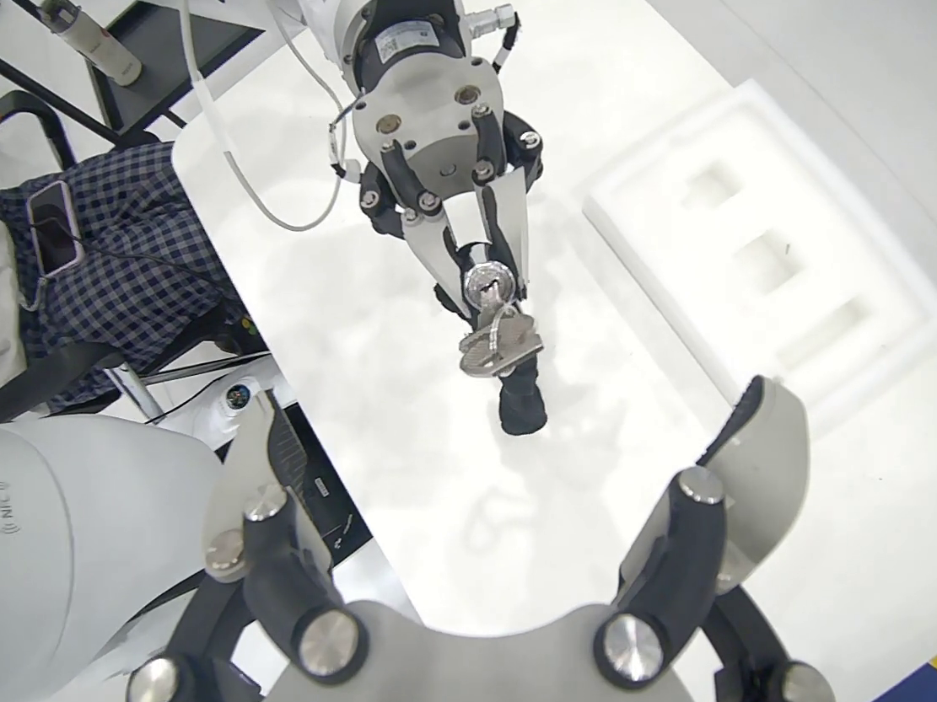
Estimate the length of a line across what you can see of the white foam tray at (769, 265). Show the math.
Real size ≈ 21.3 cm
Opposite edges: (677, 331), (858, 193)
Apparent size = √((858 - 677)² + (331 - 193)²) = 228 px
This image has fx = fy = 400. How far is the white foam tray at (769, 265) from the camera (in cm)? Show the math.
Distance from the camera = focal length · real size / apparent size = 400 · 21.3 / 228 = 37.4 cm
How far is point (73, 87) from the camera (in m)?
1.362
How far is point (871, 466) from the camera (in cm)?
36.7
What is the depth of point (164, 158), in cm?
60.9
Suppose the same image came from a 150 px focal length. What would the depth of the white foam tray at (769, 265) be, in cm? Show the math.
Distance from the camera = focal length · real size / apparent size = 150 · 21.3 / 228 = 14.0 cm
